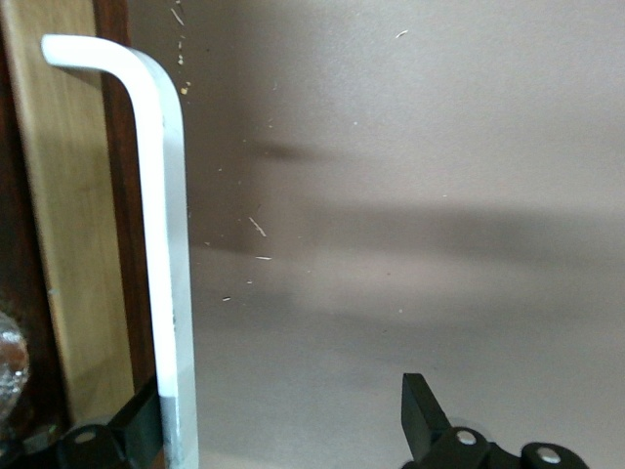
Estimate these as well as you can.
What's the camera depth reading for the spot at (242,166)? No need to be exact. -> 10 inches
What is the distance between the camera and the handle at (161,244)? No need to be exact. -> 4 inches
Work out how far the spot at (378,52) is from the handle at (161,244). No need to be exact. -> 7 inches
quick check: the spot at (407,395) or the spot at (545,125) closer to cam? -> The spot at (407,395)
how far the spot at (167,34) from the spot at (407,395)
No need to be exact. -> 10 inches
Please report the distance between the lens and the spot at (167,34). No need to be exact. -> 10 inches
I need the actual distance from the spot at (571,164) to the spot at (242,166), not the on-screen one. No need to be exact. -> 8 inches
